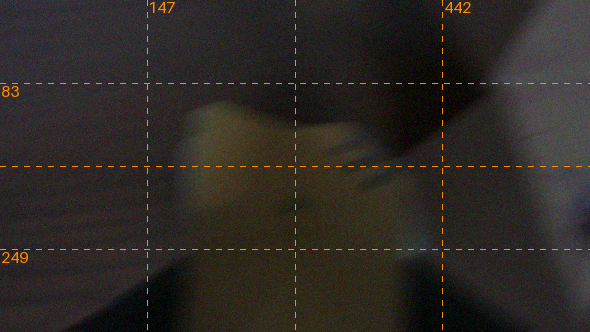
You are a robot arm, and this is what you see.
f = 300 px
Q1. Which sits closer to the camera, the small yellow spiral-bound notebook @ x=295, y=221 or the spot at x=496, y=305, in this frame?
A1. small yellow spiral-bound notebook @ x=295, y=221

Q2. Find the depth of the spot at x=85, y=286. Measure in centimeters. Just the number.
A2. 16.8

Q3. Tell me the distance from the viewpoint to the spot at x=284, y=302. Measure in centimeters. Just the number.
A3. 8.0

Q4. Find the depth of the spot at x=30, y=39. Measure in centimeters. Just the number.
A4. 20.3

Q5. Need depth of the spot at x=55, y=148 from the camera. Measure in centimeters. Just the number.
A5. 18.6

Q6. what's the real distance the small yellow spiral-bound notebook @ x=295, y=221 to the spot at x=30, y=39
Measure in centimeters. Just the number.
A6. 24.0

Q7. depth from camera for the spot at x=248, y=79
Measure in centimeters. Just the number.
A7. 19.9

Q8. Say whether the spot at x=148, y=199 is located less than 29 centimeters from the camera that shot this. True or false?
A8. True

